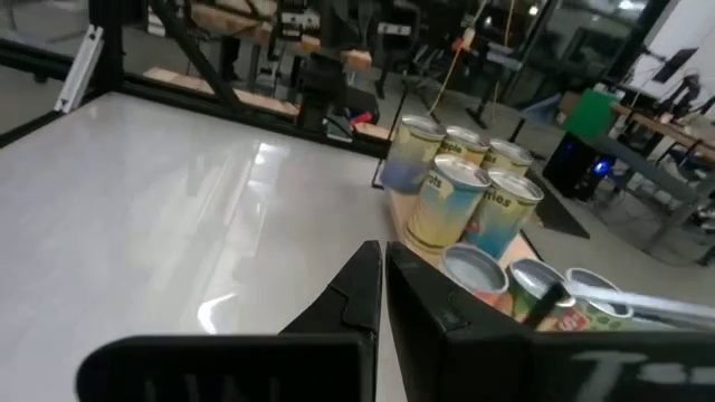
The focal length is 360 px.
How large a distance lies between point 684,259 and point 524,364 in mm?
3991

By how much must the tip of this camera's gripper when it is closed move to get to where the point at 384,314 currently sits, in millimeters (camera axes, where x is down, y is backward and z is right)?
(99, -277, 19)

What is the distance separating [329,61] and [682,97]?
13.578ft

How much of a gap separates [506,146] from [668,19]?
5064 mm

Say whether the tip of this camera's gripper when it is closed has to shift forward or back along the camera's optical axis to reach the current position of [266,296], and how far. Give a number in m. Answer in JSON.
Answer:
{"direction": "forward", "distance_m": 0.257}

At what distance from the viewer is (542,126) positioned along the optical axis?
5.30m

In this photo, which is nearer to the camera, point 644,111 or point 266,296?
point 266,296

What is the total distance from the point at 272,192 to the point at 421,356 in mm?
478

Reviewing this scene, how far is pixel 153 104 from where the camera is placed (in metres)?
0.66

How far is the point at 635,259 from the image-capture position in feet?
8.86

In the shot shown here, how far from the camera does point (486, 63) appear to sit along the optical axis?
187.52 inches

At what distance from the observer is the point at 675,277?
103.88 inches

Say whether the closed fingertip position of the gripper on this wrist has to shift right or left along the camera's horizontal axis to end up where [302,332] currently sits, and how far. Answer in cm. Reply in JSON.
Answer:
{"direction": "left", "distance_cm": 1.9}

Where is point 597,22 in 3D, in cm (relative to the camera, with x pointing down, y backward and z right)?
(-218.9, -439.5, 291.6)

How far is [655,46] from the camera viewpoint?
4.05 m

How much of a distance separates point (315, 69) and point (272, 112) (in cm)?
15.8

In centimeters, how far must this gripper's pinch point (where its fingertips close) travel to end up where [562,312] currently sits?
28.8

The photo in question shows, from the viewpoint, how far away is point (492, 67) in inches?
190.97

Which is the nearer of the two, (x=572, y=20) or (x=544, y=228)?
(x=544, y=228)

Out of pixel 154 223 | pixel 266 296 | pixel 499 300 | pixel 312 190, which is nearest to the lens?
pixel 499 300

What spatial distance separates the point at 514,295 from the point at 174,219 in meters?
0.37

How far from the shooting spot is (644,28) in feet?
14.02

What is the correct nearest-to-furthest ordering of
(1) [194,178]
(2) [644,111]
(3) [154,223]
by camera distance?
1. (3) [154,223]
2. (1) [194,178]
3. (2) [644,111]

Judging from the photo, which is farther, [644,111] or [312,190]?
[644,111]

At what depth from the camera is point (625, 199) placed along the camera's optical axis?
3.57 m

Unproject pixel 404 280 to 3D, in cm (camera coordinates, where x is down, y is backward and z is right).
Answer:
(1.7, -8.2, 1.1)

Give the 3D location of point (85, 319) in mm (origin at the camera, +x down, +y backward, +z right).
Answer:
(94, -293, -219)
